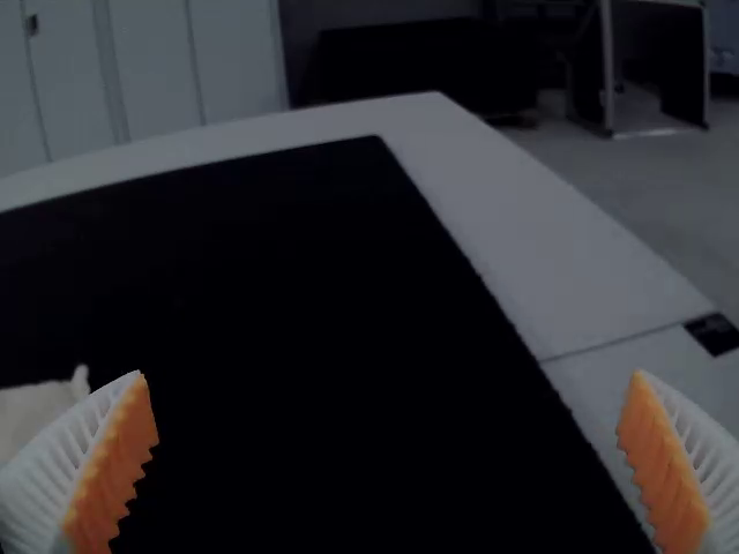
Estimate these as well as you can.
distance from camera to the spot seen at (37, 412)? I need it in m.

0.399 metres.

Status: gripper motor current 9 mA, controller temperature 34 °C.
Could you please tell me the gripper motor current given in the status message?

The gripper motor current is 9 mA.

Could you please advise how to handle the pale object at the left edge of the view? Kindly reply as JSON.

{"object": "pale object at the left edge", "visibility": "only partly in view", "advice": ["move the camera left to see it fully", "approach slowly with the fingers open", "close gently, as its material is unclear"]}

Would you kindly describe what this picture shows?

A dimly lit room is seen from a gripper with white and orange ridged fingers, over a pale table with a large black surface on it, a pale object partly in view at the left edge, and white panels and dark furniture in the background.

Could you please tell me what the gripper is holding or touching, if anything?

Nothing between its fingers.

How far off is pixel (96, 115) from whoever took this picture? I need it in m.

3.170 metres.

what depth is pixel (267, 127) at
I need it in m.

1.020 metres.

